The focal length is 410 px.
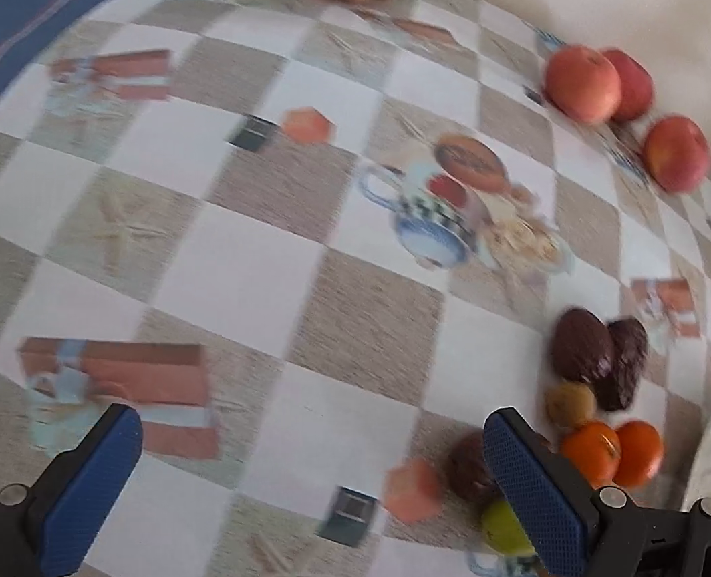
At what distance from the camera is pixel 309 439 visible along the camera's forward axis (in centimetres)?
16.4

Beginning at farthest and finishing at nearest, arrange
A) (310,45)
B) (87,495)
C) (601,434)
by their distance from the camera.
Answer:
(310,45)
(601,434)
(87,495)

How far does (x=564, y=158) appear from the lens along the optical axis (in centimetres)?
27.1

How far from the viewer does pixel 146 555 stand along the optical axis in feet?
0.416

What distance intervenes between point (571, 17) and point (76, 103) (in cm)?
48.9

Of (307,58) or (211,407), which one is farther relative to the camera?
(307,58)

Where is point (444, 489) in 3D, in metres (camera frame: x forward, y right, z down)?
(0.170, 0.043, 0.091)

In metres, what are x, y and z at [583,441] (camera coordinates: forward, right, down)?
(0.173, 0.116, 0.076)

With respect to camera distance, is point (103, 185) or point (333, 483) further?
point (103, 185)

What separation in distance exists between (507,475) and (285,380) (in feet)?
0.345

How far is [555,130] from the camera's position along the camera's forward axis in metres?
0.282

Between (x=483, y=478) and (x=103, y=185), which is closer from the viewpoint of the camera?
(x=483, y=478)

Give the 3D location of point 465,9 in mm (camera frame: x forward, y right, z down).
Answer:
(343, 122, -285)

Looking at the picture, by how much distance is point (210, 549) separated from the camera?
0.445ft

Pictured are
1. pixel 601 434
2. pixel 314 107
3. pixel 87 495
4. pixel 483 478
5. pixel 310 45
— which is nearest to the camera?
pixel 87 495

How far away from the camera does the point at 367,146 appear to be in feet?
0.748

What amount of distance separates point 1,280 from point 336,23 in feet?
0.943

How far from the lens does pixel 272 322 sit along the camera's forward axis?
179 mm

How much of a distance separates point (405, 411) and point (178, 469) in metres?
0.102

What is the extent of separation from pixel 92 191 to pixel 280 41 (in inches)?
6.51

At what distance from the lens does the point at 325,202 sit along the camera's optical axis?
20.8cm

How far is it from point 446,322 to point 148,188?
166mm

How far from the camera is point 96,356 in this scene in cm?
15.1
